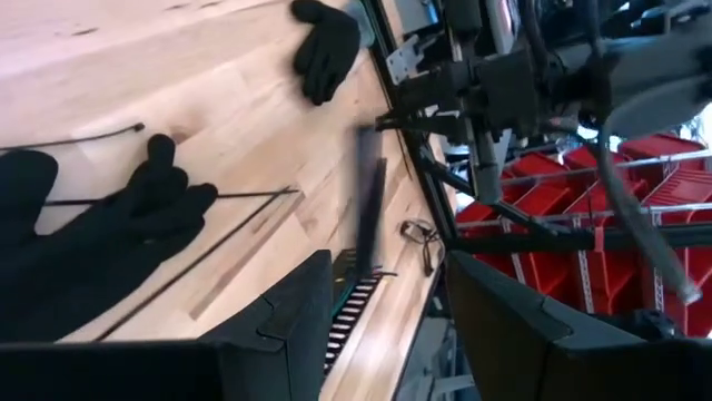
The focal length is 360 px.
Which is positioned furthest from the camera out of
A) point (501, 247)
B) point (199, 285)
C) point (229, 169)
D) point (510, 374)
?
point (501, 247)

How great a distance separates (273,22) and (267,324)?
1.455 ft

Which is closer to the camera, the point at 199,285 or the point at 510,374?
the point at 510,374

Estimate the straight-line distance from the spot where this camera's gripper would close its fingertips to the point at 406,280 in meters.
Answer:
0.597

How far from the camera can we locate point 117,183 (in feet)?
0.886

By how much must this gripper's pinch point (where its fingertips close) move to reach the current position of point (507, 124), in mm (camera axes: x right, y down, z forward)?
(107, -82, 174)

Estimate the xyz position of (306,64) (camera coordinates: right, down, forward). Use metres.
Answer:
(-0.067, -0.179, 0.459)

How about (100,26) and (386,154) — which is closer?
(100,26)

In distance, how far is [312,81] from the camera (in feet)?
1.510

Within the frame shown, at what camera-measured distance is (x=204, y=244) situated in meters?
0.328

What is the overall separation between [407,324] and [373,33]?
0.534m

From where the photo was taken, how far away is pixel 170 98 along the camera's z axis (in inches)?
12.23

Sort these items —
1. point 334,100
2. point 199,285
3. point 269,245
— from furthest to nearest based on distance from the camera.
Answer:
point 334,100
point 269,245
point 199,285

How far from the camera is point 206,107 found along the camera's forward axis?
0.340 meters

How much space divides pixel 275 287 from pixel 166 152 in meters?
0.261

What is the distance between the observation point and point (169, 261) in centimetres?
30.0

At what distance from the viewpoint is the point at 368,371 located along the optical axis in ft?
1.812

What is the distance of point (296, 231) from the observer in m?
0.437

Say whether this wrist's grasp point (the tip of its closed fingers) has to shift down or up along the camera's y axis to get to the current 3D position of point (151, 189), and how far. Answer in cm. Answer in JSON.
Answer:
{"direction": "up", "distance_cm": 3.0}

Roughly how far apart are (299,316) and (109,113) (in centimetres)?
28.4

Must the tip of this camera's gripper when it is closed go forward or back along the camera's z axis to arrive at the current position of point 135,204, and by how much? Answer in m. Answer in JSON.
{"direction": "forward", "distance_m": 0.151}

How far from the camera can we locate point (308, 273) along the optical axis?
85 millimetres

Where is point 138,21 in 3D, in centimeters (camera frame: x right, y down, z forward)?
(-18.0, -14.9, 29.1)

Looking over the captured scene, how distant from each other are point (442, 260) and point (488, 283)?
2.648ft

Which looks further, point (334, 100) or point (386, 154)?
point (386, 154)

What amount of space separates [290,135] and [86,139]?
0.220 m

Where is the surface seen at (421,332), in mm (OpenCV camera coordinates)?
(126, 259, 730)
